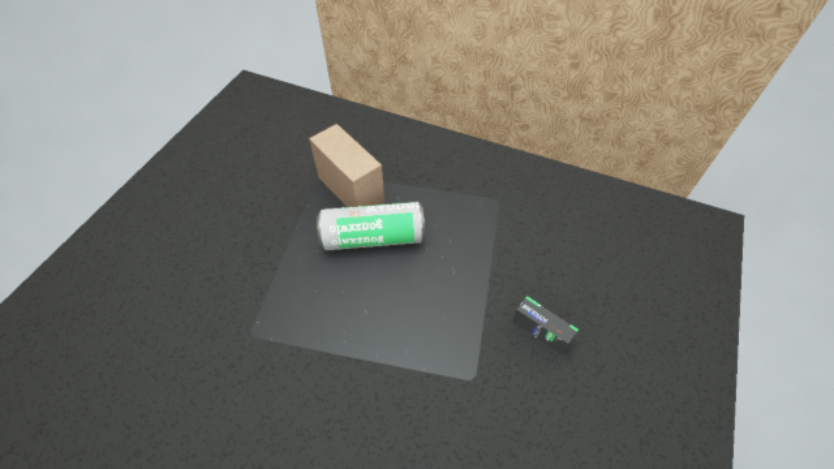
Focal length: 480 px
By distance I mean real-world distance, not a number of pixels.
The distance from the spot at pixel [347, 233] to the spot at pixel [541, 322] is 25.5 centimetres.
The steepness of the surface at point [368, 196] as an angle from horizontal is 90 deg.
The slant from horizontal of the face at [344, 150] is 0 deg.
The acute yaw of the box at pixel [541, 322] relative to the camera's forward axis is 51 deg.
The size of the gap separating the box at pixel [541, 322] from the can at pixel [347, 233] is 14.8 centimetres.
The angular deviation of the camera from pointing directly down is 35 deg.
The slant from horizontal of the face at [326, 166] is 89 deg.
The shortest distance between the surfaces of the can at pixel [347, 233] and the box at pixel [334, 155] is 0.6 centimetres.
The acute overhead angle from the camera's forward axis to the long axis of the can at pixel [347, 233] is 85 deg.
